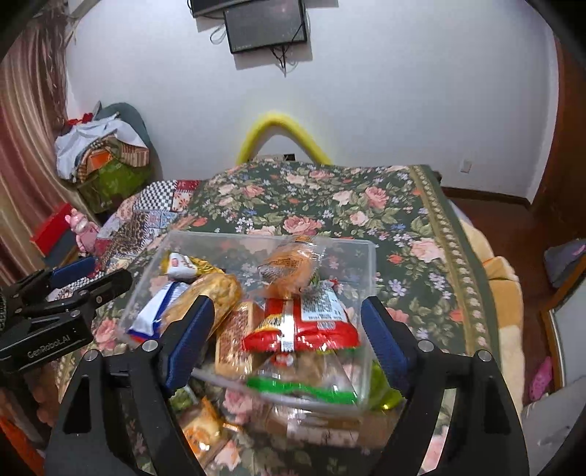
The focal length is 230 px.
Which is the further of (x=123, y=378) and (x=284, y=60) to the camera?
(x=284, y=60)

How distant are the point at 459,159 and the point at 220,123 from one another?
5.112 feet

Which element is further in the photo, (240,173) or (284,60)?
(284,60)

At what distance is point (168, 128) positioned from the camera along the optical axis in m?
1.229

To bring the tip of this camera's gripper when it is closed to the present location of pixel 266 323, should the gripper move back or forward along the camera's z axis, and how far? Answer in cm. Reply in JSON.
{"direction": "forward", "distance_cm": 4.8}

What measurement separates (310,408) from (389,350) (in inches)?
3.58

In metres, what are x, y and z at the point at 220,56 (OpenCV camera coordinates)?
(-0.361, -1.029, 0.893)

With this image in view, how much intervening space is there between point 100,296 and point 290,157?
4.413ft

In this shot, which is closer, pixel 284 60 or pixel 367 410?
pixel 367 410

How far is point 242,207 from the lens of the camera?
1.354 feet

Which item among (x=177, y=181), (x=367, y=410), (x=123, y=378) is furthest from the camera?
(x=177, y=181)

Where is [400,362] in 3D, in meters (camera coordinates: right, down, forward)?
(0.042, 0.044, 0.068)

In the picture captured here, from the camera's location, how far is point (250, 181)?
1.695 feet

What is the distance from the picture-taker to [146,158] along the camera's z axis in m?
1.219

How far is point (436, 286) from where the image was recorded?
0.246m

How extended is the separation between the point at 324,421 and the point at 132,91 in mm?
1819

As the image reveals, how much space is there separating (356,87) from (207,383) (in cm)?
131.9

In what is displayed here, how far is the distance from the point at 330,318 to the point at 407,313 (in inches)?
4.75

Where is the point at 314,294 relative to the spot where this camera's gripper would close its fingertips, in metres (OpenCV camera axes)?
(0.024, 0.011, 0.075)

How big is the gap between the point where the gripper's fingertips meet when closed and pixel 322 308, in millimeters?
69

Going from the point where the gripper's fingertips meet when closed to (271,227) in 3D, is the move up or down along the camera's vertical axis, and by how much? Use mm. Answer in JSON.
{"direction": "up", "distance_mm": 61}

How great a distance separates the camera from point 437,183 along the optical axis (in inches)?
15.88

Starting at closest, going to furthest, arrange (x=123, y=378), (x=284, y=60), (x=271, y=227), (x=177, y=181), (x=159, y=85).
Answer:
(x=123, y=378) → (x=271, y=227) → (x=177, y=181) → (x=284, y=60) → (x=159, y=85)

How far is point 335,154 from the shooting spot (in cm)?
127.1

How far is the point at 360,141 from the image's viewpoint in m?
1.182

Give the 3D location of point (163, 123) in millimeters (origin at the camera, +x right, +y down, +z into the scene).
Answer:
(-824, -800, 1202)

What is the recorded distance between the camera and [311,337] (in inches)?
6.55
